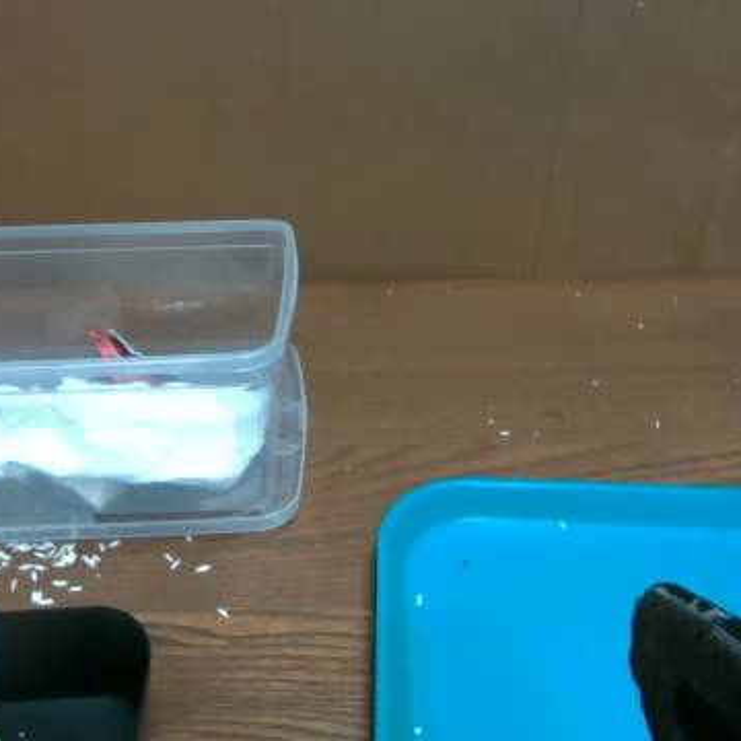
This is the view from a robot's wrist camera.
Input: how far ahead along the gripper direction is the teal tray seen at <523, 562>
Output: roughly 17.7 centimetres
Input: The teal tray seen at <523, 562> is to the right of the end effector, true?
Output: yes
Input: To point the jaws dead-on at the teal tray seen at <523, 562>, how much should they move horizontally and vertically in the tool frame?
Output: 9.9 centimetres right, 15.0 centimetres down
